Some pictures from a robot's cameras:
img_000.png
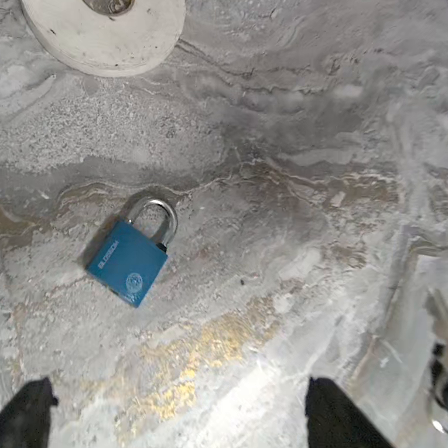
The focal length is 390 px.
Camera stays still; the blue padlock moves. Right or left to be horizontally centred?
Right.

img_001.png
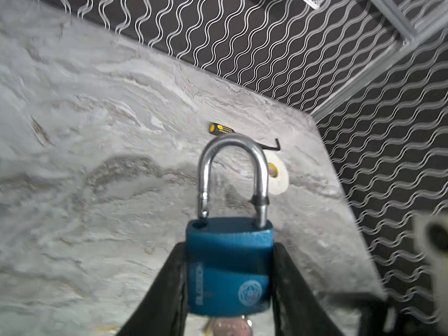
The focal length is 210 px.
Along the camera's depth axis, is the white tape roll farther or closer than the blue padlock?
Farther.

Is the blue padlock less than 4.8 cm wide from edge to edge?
Yes.

